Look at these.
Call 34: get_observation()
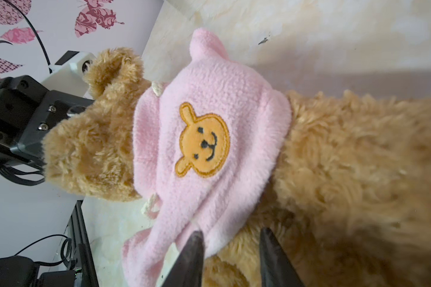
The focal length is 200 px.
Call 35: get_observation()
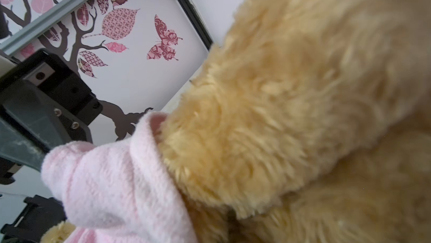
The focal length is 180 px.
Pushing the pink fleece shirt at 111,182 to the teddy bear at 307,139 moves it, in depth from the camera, closer
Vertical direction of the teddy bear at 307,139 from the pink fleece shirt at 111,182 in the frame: up
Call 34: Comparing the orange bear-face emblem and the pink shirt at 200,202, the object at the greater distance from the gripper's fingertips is the orange bear-face emblem.
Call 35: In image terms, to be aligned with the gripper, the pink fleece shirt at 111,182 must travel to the right.
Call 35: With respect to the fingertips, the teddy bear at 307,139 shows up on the right side of the frame.
